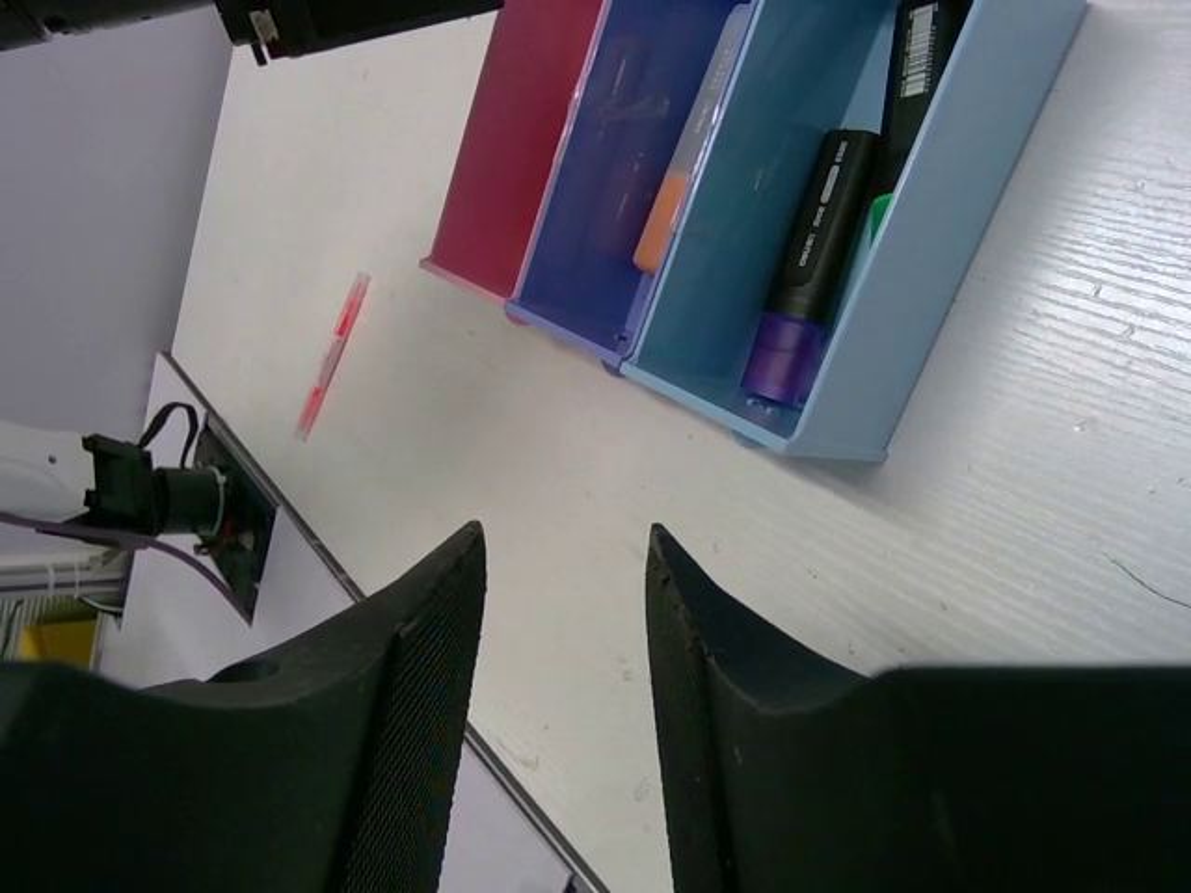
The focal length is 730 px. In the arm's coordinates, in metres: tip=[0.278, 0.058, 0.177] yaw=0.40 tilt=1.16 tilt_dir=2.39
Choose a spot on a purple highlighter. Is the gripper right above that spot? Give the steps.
Purple highlighter: at (801, 307)
Going straight down, the gripper lands at: (881, 537)
Error right in the picture ≈ -0.022 m
Error up in the picture ≈ 0.089 m
Picture right, in the arm's axes = (cos(yaw), sin(yaw)) = (cos(0.40), sin(0.40)) = (0.921, 0.389)
Picture up, in the arm's axes = (-sin(yaw), cos(yaw)) = (-0.389, 0.921)
Move = error right × picture right + error up × picture up = -0.022 × (0.921, 0.389) + 0.089 × (-0.389, 0.921) = (-0.055, 0.073) m
Goal = tip + move = (0.278, 0.058) + (-0.055, 0.073) = (0.223, 0.131) m
Length of the move = √((-0.055)² + 0.073²) = 0.091 m
Lined up (within 0.02 m)? 0.091 ≥ 0.02, so no
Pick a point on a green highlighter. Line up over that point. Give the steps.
Green highlighter: at (927, 28)
Going straight down, the gripper lands at: (881, 537)
Error right in the picture ≈ 0.031 m
Error up in the picture ≈ 0.176 m
Picture right, in the arm's axes = (cos(yaw), sin(yaw)) = (cos(0.40), sin(0.40)) = (0.921, 0.389)
Picture up, in the arm's axes = (-sin(yaw), cos(yaw)) = (-0.389, 0.921)
Move = error right × picture right + error up × picture up = 0.031 × (0.921, 0.389) + 0.176 × (-0.389, 0.921) = (-0.040, 0.174) m
Goal = tip + move = (0.278, 0.058) + (-0.040, 0.174) = (0.238, 0.232) m
Length of the move = √((-0.040)² + 0.174²) = 0.179 m
Lined up already (within 0.02 m)? 0.179 ≥ 0.02, so no
